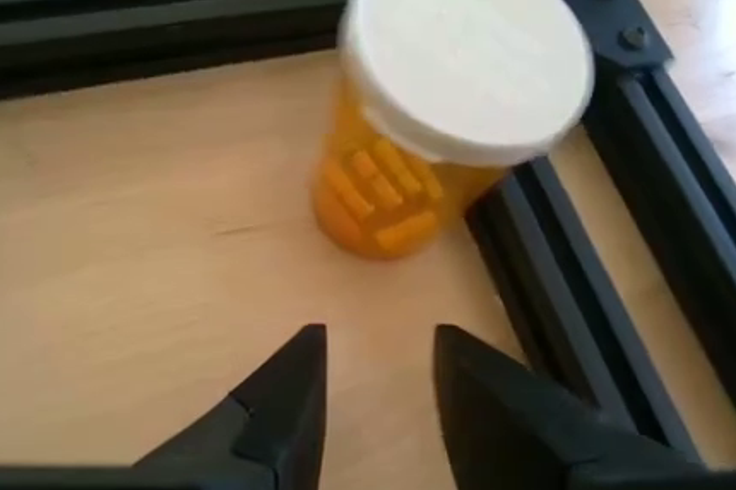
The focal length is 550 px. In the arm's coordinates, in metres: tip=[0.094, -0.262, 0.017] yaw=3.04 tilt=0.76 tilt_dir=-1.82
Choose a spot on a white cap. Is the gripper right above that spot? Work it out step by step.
White cap: at (466, 47)
Spot straight below the gripper: (354, 368)
Gap right in the image ≈ 0.009 m
Gap up in the image ≈ 0.044 m
Image right, in the arm's axes = (cos(yaw), sin(yaw)) = (cos(3.04), sin(3.04)) = (-0.995, 0.101)
Image up, in the arm's axes = (-sin(yaw), cos(yaw)) = (-0.101, -0.995)
Move = gap right × image right + gap up × image up = 0.009 × (-0.995, 0.101) + 0.044 × (-0.101, -0.995) = (-0.013, -0.043) m
New position = tip + move = (0.094, -0.262) + (-0.013, -0.043) = (0.081, -0.305) m
Length of the move = √((-0.013)² + (-0.043)²) = 0.045 m
Lined up (within 0.02 m)? 0.045 ≥ 0.02, so no
